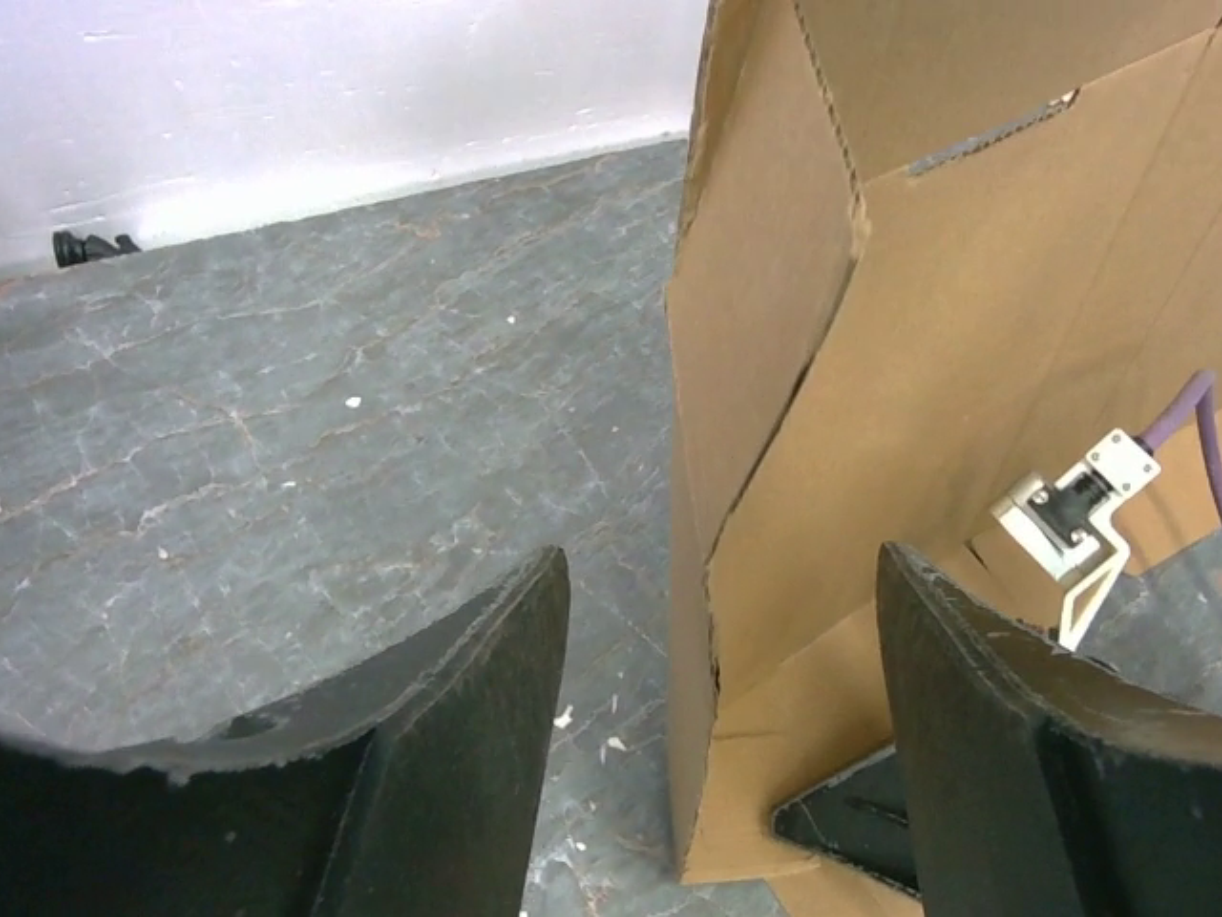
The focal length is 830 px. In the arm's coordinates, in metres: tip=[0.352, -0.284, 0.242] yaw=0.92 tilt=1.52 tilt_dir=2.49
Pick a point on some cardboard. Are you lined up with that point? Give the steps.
Cardboard: pixel (1041, 205)
Going straight down, the gripper lands at: (657, 840)
Error right in the image ≈ 0.092 m
Error up in the image ≈ 0.125 m
Image right, in the arm's axes = (cos(yaw), sin(yaw)) = (cos(0.92), sin(0.92)) = (0.606, 0.796)
Image up, in the arm's axes = (-sin(yaw), cos(yaw)) = (-0.796, 0.606)
Move = error right · image right + error up · image up = 0.092 · (0.606, 0.796) + 0.125 · (-0.796, 0.606) = (-0.044, 0.149) m
Target = tip + move = (0.352, -0.284) + (-0.044, 0.149) = (0.308, -0.135) m
Distance to move = √((-0.044)² + 0.149²) = 0.155 m
Lined up (within 0.02 m)? 0.155 ≥ 0.02, so no
